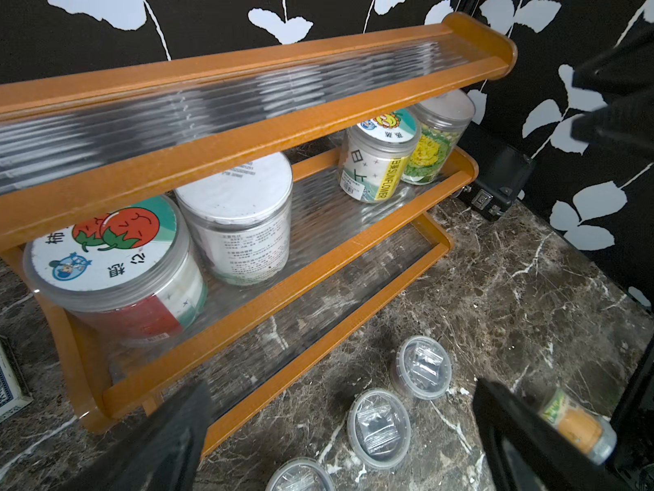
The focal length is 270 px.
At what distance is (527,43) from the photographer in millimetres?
573

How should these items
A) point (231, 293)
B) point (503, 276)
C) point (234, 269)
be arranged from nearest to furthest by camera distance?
point (234, 269)
point (231, 293)
point (503, 276)

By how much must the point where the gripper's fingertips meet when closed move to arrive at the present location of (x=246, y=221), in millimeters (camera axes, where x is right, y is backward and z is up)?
(-59, -93, 63)

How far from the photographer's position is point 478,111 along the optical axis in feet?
2.353

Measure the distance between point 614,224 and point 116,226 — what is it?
0.854 m

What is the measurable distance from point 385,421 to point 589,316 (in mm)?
462

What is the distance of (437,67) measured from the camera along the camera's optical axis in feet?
0.900

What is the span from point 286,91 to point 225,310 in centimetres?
18.1

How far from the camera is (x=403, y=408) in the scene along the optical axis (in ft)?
1.017

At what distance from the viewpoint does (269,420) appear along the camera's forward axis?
34.6 centimetres

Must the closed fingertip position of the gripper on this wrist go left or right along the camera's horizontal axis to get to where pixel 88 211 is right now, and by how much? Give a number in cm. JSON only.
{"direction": "left", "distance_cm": 11.4}

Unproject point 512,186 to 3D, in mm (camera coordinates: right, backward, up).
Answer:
(396, -560, 118)

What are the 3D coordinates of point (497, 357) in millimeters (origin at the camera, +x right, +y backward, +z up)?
(271, -423, -166)

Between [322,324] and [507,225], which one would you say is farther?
[507,225]

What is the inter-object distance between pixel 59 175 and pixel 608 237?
88.1cm

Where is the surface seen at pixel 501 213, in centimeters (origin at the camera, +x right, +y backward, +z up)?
(36.7, -55.3, 6.3)

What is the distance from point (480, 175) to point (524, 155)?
0.173 metres

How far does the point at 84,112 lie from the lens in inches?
6.57

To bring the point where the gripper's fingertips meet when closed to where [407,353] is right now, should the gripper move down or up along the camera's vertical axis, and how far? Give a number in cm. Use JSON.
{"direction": "down", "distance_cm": 8.0}

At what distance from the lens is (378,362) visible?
0.398 metres

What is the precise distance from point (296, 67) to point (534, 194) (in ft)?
2.347

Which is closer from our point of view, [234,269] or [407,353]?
[234,269]

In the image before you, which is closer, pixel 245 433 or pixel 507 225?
pixel 245 433

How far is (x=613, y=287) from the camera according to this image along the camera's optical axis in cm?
53.2

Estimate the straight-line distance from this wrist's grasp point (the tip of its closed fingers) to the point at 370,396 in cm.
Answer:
24.8

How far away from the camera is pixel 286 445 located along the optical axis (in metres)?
0.335

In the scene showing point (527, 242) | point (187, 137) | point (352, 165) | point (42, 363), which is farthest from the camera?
point (527, 242)
